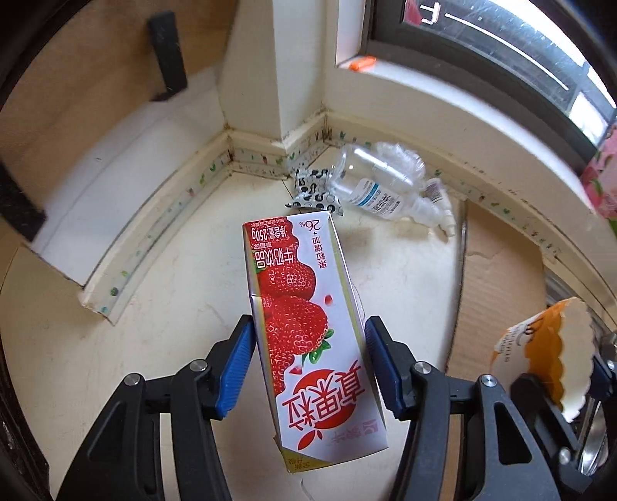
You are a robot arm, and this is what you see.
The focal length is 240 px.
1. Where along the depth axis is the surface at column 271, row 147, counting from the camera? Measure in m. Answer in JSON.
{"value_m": 0.253}
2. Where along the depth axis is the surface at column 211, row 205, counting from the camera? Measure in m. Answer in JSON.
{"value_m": 0.256}
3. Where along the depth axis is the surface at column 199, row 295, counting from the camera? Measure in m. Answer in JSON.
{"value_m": 0.206}
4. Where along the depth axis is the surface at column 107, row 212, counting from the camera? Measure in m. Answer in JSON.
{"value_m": 0.167}
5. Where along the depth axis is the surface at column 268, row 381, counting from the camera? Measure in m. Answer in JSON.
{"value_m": 0.094}
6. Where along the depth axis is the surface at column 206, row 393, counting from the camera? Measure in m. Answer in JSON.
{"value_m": 0.066}
